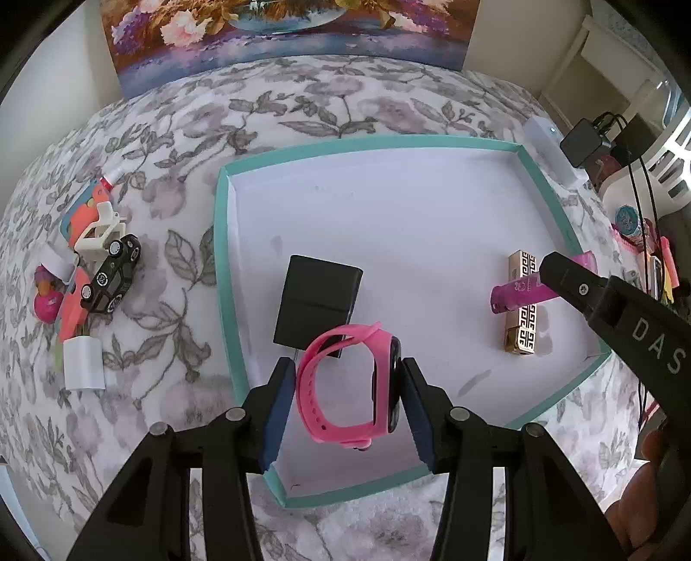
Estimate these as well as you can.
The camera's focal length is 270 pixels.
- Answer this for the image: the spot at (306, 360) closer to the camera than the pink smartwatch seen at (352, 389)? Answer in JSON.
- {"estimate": true}
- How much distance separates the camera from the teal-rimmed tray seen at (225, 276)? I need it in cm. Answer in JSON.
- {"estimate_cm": 14.7}
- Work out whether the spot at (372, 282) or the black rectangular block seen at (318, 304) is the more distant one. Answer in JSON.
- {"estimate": "spot at (372, 282)"}
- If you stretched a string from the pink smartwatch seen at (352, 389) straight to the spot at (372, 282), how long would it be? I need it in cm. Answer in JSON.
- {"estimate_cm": 7.0}
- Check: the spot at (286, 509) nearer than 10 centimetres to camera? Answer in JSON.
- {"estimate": false}
